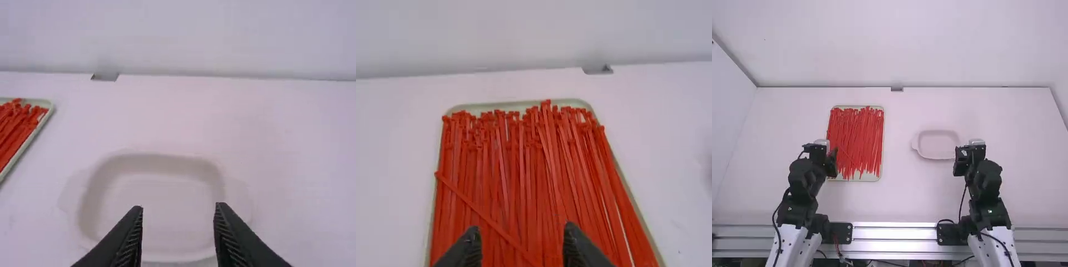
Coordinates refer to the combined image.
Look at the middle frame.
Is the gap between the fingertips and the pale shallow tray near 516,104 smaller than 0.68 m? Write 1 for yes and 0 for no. 1
